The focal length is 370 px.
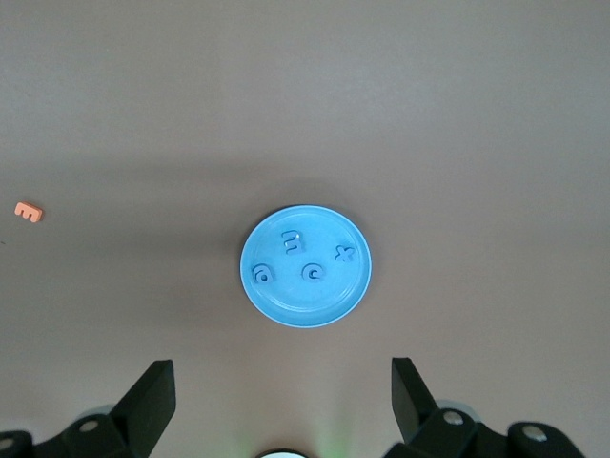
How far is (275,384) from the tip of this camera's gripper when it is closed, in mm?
519

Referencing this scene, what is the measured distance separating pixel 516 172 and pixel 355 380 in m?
0.426

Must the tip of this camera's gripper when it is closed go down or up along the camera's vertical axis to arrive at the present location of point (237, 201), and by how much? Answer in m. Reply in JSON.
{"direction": "up", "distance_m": 0.102}

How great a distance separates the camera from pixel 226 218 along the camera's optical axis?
0.555 m

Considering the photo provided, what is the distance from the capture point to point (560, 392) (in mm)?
662

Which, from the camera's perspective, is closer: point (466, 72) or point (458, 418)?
point (458, 418)

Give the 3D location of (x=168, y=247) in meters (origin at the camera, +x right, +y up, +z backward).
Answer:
(-0.213, -0.026, -0.564)

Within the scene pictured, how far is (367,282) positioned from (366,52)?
1.073ft

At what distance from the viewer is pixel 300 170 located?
0.539 meters

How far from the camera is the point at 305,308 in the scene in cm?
59.2

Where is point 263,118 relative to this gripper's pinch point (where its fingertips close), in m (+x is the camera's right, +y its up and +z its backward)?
(-0.050, 0.216, -0.354)

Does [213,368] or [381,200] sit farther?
[213,368]

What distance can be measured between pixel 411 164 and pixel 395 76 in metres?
0.124

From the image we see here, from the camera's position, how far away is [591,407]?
0.674 metres

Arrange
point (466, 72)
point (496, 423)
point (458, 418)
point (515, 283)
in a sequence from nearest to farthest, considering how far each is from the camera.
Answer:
1. point (458, 418)
2. point (466, 72)
3. point (515, 283)
4. point (496, 423)

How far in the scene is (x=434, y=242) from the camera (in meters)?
0.576

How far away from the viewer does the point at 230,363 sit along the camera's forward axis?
624mm

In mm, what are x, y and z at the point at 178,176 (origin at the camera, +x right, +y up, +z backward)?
(-187, 79, -535)

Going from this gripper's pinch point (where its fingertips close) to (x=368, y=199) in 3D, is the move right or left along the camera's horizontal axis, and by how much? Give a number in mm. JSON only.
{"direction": "right", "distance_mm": 102}

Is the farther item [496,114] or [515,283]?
[515,283]

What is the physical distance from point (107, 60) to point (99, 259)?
0.287 meters

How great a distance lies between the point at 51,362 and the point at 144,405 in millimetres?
642

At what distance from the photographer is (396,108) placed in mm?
518

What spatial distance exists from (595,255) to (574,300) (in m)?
0.082

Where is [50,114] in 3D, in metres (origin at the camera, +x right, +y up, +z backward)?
(-0.355, 0.160, -0.506)

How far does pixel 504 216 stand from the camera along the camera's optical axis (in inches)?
22.30

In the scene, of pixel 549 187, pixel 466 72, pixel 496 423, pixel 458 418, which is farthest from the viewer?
pixel 496 423
